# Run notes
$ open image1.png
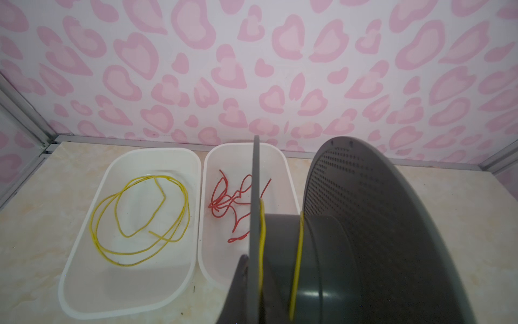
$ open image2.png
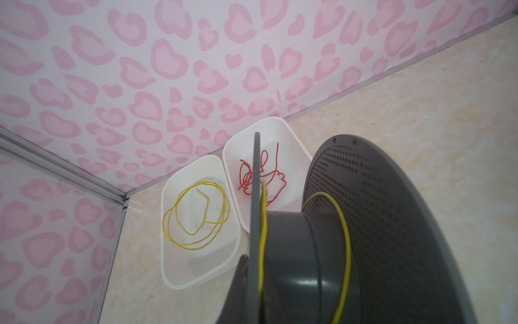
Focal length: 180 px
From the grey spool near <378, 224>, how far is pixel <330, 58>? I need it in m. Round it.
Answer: Approx. 0.45 metres
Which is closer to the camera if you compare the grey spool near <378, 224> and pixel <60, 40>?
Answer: The grey spool near <378, 224>
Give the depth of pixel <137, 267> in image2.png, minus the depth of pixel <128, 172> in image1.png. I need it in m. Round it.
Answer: 0.07 metres
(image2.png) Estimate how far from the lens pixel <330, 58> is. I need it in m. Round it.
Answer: Approx. 0.44 metres
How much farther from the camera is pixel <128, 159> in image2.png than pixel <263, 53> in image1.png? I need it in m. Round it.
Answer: 0.20 metres
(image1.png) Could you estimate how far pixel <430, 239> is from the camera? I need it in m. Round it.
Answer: Approx. 0.06 metres
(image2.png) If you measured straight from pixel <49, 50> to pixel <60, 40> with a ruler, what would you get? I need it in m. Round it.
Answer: Approx. 0.03 metres
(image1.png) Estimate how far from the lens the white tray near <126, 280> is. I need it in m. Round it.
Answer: Approx. 0.28 metres
